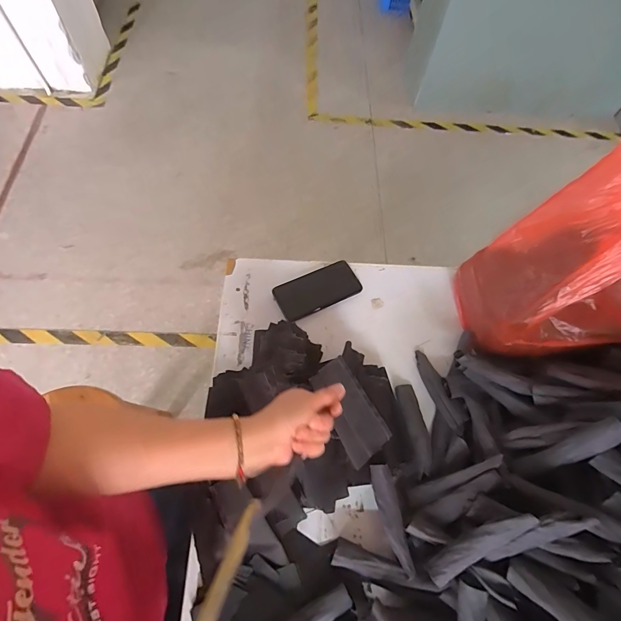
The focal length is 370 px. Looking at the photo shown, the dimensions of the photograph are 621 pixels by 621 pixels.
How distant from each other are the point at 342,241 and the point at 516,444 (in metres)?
1.342

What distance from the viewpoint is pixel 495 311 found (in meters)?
0.636

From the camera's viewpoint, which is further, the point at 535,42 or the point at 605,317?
the point at 535,42

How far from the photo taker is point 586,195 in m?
0.519

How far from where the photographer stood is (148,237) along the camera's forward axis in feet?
5.668

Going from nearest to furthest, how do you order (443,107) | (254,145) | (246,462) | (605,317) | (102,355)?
(246,462)
(605,317)
(102,355)
(254,145)
(443,107)

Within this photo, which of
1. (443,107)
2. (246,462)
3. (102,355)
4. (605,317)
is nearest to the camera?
(246,462)

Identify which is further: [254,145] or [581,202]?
[254,145]

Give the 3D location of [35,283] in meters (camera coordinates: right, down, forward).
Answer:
(-1.148, -0.113, 1.555)

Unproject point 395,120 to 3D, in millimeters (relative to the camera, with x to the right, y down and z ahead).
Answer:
(499, -1109, 2180)

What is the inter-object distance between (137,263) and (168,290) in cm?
20.8

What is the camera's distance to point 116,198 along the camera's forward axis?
6.052 feet

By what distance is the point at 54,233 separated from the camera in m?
1.680

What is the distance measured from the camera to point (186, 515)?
55.3 cm

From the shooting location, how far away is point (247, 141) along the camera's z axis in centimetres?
205.2

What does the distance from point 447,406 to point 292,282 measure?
0.356 metres

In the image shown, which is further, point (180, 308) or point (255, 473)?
point (180, 308)

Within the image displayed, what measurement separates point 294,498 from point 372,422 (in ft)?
0.529

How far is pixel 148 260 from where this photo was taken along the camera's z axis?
5.413 ft

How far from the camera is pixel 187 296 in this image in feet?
5.187

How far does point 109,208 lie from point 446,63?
198.3 centimetres

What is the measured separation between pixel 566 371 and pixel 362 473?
0.354 m

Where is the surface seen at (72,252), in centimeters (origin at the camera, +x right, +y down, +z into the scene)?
(-104.1, -25.5, 162.7)
